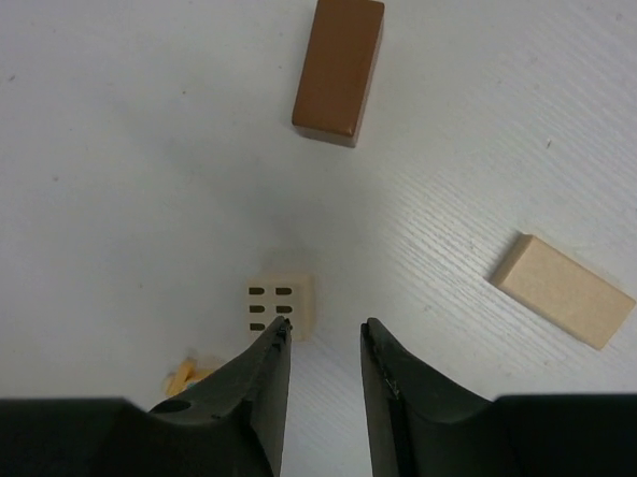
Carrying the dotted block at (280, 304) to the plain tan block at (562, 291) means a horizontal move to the right in the frame.
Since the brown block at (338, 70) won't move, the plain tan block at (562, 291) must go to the left in the image to meet it.
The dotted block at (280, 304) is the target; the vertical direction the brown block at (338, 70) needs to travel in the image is down.
